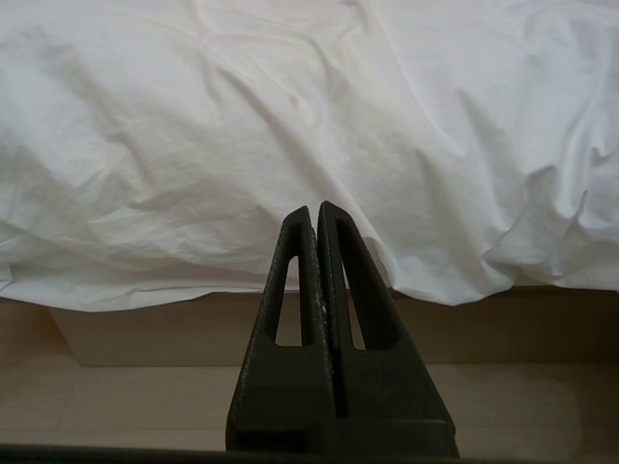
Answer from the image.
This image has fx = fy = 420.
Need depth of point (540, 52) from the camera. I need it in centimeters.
47.1 cm
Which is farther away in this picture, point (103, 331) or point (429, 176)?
Point (103, 331)
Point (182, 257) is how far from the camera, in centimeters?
48.5 cm
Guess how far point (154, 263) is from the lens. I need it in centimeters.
49.7 cm
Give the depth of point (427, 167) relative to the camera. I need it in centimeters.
43.5 cm
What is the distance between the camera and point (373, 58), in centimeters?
46.7 cm
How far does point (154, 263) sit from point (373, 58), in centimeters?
34.5 cm
